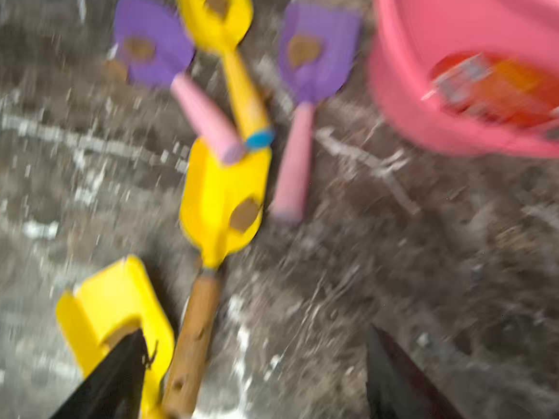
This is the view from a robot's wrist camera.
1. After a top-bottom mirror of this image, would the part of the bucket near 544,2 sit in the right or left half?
right
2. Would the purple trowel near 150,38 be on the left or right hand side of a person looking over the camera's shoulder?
left
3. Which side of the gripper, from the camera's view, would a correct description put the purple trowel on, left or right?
left
